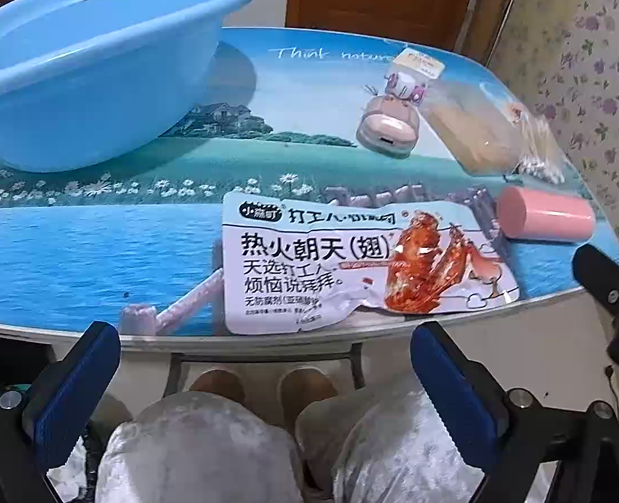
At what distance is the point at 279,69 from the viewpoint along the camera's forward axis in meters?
0.284

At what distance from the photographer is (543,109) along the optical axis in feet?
3.643

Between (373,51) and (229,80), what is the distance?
186 mm

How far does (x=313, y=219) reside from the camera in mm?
181

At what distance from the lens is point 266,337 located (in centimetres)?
14.9

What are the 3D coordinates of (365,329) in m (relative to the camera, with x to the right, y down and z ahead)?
(0.026, 0.036, 0.157)

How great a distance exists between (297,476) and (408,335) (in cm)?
12.1

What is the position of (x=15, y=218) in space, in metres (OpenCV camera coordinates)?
(-0.177, -0.017, 0.155)

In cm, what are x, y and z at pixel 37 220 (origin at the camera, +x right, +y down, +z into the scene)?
(-15.8, -1.5, 15.7)

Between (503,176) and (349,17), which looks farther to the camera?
(349,17)

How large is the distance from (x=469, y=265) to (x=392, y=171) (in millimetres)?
84

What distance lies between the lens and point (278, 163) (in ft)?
0.688

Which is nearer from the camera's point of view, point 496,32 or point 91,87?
point 91,87

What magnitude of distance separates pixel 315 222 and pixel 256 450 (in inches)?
5.52

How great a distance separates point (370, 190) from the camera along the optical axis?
20.9cm

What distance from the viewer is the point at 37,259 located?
0.474 feet

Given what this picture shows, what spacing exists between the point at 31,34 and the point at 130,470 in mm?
361

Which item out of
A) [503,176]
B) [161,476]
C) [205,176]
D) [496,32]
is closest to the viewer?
[161,476]

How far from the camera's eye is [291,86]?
0.268 metres

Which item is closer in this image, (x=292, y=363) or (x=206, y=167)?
(x=206, y=167)

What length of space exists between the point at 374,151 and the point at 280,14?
147.2 centimetres

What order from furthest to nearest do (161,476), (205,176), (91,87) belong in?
(205,176), (161,476), (91,87)

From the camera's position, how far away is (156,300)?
0.147 m
